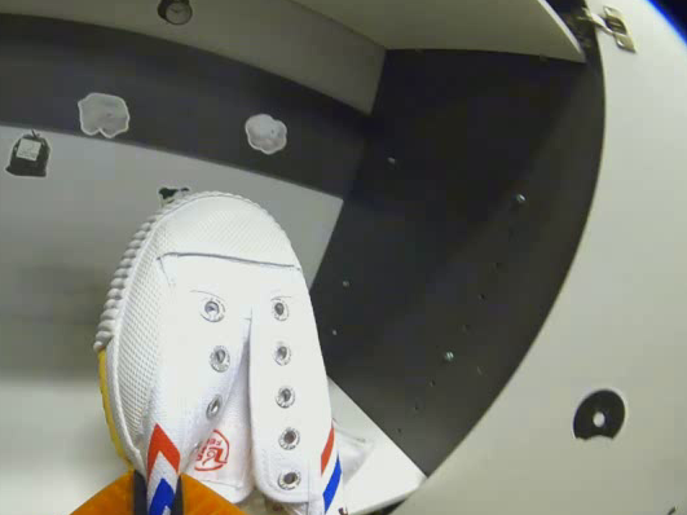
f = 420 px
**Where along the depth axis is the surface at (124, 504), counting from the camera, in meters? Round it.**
Depth: 0.09 meters.

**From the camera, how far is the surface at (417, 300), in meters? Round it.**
About 0.38 meters from the camera.

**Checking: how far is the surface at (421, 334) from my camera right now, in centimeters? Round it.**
Looks like 37 centimeters.

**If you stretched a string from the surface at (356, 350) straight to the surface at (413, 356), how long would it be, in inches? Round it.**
They're about 2 inches apart.

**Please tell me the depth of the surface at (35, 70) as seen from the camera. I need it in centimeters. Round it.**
About 16 centimeters.

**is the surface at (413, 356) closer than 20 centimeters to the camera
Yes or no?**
No.

